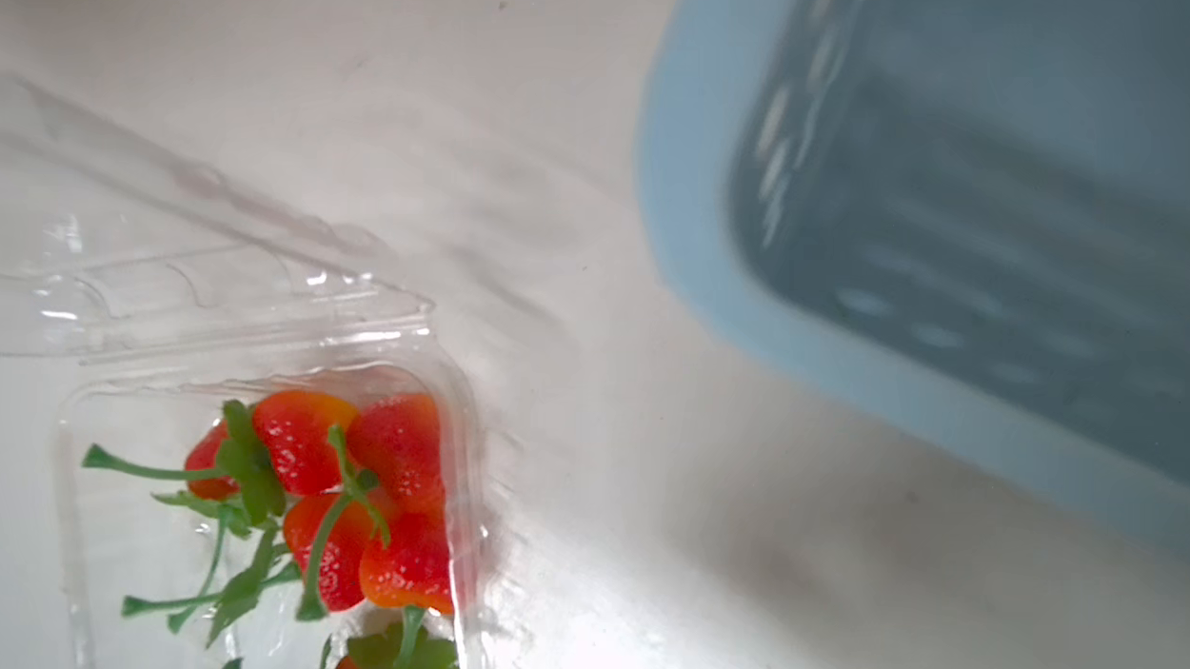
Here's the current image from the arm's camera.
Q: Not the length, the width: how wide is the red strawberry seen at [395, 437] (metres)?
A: About 0.021 metres
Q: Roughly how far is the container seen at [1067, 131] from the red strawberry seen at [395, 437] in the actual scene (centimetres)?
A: About 15.4 centimetres
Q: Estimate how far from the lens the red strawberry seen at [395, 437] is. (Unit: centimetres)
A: About 15.3 centimetres
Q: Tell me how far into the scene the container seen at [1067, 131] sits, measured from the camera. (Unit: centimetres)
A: About 12.7 centimetres
